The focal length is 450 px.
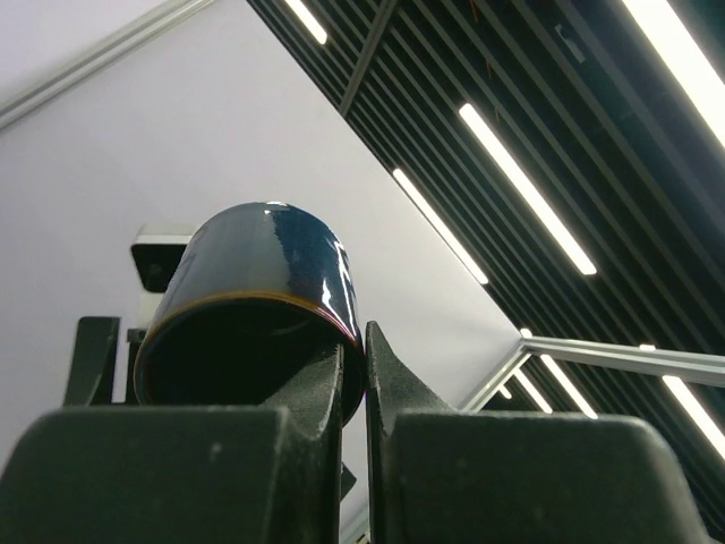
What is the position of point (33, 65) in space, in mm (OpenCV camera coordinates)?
(-591, -375, 787)

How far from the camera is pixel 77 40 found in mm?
814

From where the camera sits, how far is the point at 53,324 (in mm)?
795

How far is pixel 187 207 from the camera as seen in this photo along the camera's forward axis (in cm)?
86.5

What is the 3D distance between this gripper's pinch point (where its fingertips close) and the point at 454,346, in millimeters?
856

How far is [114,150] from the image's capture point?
2.767 feet

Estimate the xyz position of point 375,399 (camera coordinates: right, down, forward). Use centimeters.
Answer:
(0.2, 2.4, 8.4)

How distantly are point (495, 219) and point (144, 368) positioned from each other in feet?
9.015

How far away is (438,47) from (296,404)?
2.524 metres

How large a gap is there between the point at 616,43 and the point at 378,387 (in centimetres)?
188.3

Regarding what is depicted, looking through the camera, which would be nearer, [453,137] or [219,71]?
[219,71]

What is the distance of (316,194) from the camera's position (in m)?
0.926

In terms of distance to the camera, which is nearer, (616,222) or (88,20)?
(88,20)

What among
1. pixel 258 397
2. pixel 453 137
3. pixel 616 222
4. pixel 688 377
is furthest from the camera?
pixel 453 137

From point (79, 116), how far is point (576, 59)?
168.8 cm

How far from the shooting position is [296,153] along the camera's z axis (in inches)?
36.37

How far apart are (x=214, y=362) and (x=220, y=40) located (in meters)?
0.950

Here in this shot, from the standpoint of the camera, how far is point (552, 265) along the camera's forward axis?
252.5 centimetres

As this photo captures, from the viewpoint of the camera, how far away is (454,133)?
2.511 m

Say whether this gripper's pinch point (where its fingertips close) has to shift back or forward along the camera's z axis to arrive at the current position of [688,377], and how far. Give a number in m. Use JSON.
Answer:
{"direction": "forward", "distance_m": 0.465}

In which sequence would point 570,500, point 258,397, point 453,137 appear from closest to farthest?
1. point 570,500
2. point 258,397
3. point 453,137

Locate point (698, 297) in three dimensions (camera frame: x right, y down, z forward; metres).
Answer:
(1.407, 0.097, 1.847)

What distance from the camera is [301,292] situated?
0.117m

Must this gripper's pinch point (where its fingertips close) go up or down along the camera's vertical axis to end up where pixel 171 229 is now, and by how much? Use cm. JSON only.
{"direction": "up", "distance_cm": 4.7}

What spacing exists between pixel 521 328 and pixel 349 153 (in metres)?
2.609

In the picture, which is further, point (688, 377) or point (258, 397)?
point (688, 377)

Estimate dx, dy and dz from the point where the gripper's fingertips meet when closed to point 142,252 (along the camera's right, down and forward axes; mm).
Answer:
(-131, -32, 120)
